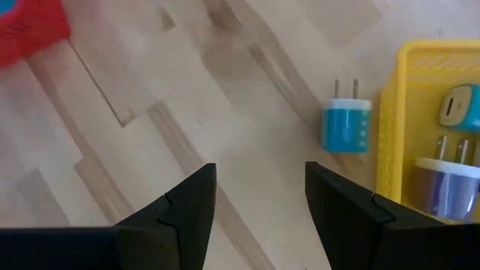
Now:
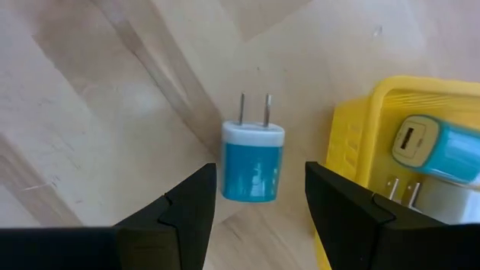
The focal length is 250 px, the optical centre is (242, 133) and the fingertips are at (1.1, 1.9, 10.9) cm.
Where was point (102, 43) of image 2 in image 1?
[239, 58]
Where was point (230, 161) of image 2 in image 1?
[330, 121]
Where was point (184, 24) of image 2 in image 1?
[291, 41]
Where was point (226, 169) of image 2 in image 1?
[328, 128]
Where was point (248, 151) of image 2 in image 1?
[344, 113]
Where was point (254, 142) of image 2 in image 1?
[349, 106]
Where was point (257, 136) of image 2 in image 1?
[351, 102]
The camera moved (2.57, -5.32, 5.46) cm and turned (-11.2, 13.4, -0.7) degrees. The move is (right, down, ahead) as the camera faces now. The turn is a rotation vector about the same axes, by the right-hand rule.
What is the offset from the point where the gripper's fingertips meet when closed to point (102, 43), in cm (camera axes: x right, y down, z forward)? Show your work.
Same point in image 1: (239, 58)
Lens distortion: small
With the camera's turn undone = (239, 58) rotated by (11.2, -13.4, 0.7) degrees = (178, -4)
Disparity in x = 178 - 102 = 76 px
Pixels from centre = 178 - 242 = -64 px
Depth = (focal length * move right - pixels from centre * move ahead) / disparity = (250 * 2.57 - (-64) * 5.46) / 76 = (642.5 - (-349.44)) / 76 = 991.94 / 76 = 13.1 cm
Right of the camera ~ -7.5 cm
Down from the camera ~ -4.8 cm
Offset = (right, down, depth) - fingertips = (-7.5, -4.8, 13.1) - (1.1, 1.9, 10.9) = (-8.6, -6.7, 2.2) cm
Between the fingers? no
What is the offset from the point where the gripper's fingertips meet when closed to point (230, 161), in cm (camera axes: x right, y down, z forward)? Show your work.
Same point in image 1: (330, 121)
Lens distortion: small
With the camera's turn undone = (330, 121) rotated by (11.2, -13.4, 0.7) degrees = (270, 73)
Disparity in y = 73 - 161 = -88 px
Pixels from centre = 73 - 133 = -60 px
Depth = (focal length * move down - pixels from centre * move ahead) / disparity = (250 * (-5.32) - (-60) * 5.46) / (-88) = (-1330 - (-327.6)) / (-88) = -1002.4 / (-88) = 11.4 cm
Right of the camera = (x - centre x) * depth / focal length = (230 - 242) * 11.4 / 250 = -0.5 cm
Down from the camera = (y - centre y) * depth / focal length = (161 - 133) * 11.4 / 250 = 1.3 cm
Offset = (right, down, depth) - fingertips = (-0.5, 1.3, 11.4) - (1.1, 1.9, 10.9) = (-1.6, -0.6, 0.5) cm
Between the fingers? maybe
